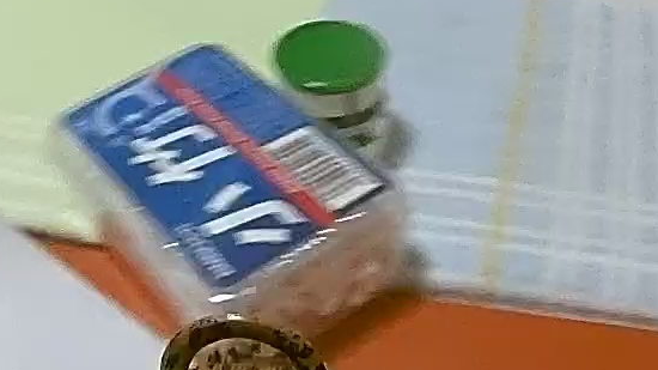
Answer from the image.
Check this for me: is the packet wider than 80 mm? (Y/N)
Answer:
N
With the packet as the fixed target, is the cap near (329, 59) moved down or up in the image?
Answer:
Down
